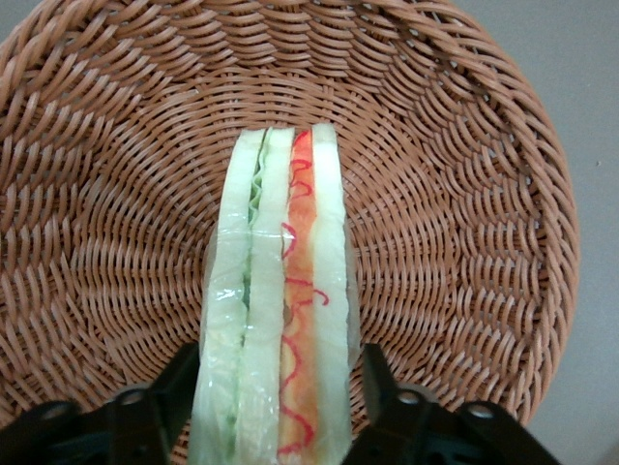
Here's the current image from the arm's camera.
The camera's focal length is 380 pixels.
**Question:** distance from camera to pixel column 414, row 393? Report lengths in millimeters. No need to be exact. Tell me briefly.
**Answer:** Roughly 114 millimeters.

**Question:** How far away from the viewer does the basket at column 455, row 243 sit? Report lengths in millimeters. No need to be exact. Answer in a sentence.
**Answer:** I'd say 214 millimeters.

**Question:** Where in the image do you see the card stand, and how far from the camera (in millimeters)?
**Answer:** I don't see a card stand.

